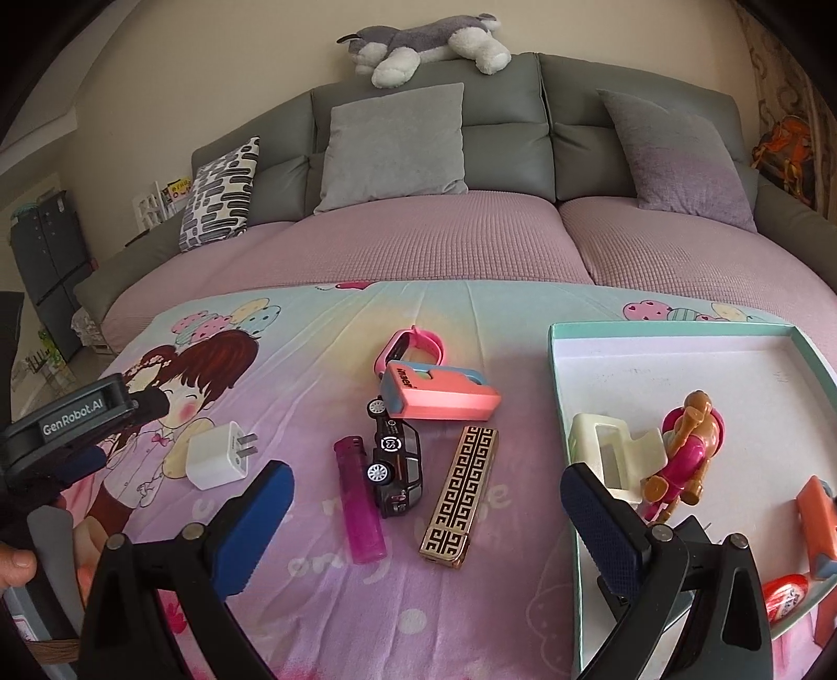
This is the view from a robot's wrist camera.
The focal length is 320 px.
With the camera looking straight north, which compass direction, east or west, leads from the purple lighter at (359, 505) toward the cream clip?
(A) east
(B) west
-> A
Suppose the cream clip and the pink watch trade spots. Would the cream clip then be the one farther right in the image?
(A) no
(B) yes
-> A
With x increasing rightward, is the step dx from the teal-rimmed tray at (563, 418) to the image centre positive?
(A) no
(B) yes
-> A
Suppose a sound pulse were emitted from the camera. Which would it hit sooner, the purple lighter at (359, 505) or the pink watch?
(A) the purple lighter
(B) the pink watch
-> A
